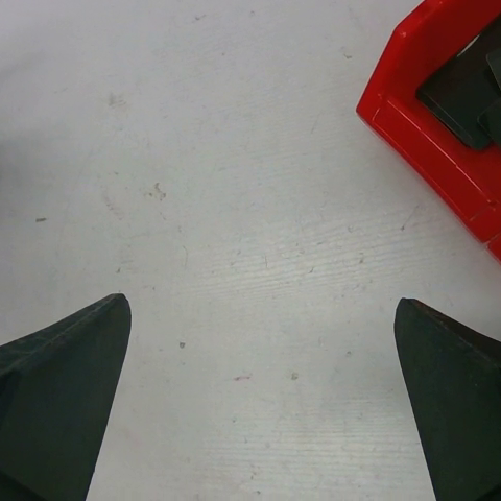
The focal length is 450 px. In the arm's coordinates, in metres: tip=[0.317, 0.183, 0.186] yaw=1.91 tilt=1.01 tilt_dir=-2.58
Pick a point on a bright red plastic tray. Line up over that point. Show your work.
Bright red plastic tray: pixel (457, 172)
Spot straight below the gripper: (349, 300)
Offset right in the image ≈ 0.072 m
Offset up in the image ≈ 0.075 m
Image right, in the arm's axes = (cos(yaw), sin(yaw)) = (cos(1.91), sin(1.91)) = (-0.333, 0.943)
Image up, in the arm's axes = (-sin(yaw), cos(yaw)) = (-0.943, -0.333)
Move = offset right · image right + offset up · image up = 0.072 · (-0.333, 0.943) + 0.075 · (-0.943, -0.333) = (-0.095, 0.043) m
Target = tip + move = (0.317, 0.183) + (-0.095, 0.043) = (0.222, 0.226) m
Distance to move = √((-0.095)² + 0.043²) = 0.104 m
Lined up to begin with (within 0.02 m)? 0.104 ≥ 0.02, so no
